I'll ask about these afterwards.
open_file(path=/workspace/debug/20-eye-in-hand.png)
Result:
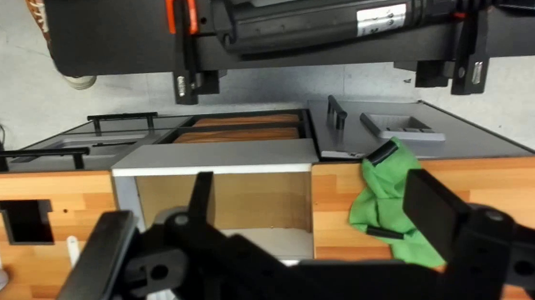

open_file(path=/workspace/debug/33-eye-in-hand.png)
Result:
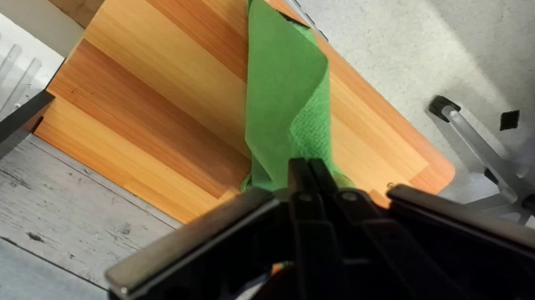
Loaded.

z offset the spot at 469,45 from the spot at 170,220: 57.8 cm.
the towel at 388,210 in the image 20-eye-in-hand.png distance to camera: 50.3 cm.
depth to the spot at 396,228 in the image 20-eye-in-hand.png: 51.0 cm.
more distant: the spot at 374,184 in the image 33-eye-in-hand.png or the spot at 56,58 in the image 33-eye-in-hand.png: The spot at 374,184 in the image 33-eye-in-hand.png.
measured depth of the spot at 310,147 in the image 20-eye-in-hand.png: 63.1 cm.
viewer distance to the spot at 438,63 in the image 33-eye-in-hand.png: 98.7 cm.
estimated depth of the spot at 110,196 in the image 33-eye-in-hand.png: 35.4 cm.
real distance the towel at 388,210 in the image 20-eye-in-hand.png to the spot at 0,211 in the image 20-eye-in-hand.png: 65.6 cm.
